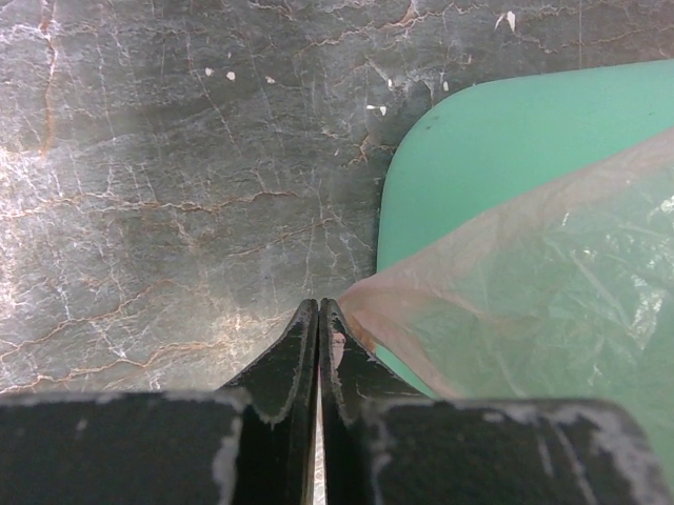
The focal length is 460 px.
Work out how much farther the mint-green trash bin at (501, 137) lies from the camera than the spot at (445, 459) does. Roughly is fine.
10cm

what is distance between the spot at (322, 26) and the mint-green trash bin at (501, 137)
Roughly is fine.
7cm

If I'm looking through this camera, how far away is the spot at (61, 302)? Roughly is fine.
15cm

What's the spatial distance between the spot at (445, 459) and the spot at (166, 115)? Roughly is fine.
14cm

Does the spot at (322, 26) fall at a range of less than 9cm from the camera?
nope

